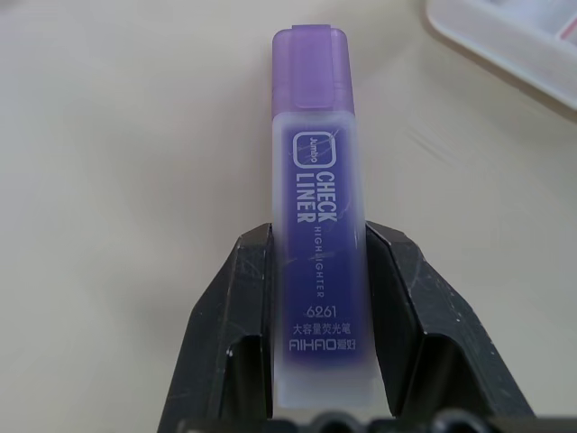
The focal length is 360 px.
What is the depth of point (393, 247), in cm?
7.6
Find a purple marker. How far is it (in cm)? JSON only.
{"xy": [325, 347], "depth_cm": 7.7}
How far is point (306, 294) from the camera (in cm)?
8.0
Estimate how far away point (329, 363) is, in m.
0.077
